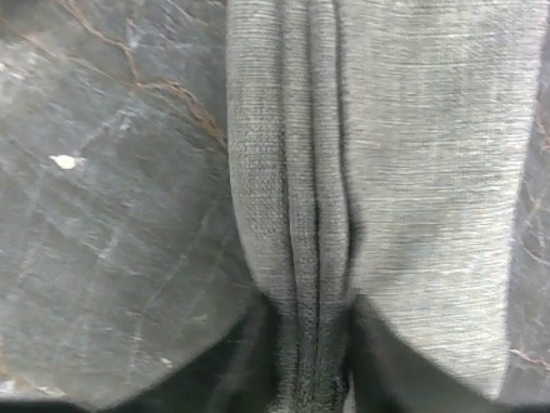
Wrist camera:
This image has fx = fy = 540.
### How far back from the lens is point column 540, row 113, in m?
0.170

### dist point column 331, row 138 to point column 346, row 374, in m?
0.066

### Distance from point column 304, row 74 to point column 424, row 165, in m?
0.043

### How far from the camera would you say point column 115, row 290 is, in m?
0.142

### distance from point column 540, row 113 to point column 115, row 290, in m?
0.140

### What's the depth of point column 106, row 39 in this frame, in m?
0.133

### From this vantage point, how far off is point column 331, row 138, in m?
0.144

